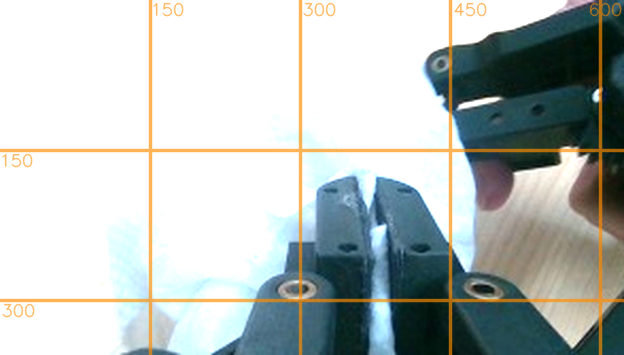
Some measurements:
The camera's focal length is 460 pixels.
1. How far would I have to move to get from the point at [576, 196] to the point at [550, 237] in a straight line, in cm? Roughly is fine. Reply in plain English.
It's about 7 cm.
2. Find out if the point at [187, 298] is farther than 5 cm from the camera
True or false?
true
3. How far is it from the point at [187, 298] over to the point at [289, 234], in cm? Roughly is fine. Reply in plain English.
Close to 3 cm.
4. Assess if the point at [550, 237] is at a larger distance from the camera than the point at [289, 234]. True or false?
true
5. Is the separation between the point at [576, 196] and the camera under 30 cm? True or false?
true
